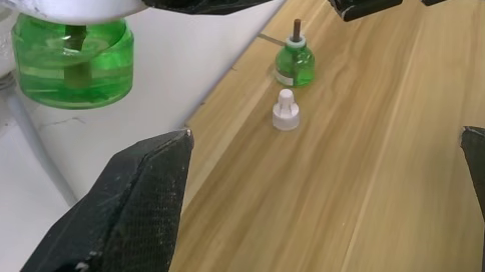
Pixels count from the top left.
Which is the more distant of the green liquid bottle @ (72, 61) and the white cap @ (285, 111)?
the white cap
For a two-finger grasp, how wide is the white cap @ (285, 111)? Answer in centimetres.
~2.5 cm
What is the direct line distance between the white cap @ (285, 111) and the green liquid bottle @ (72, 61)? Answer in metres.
~0.254 m
